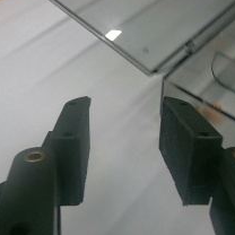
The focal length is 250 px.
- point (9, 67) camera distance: 220 millimeters
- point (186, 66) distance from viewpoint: 155 millimeters
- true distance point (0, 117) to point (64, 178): 128 millimeters
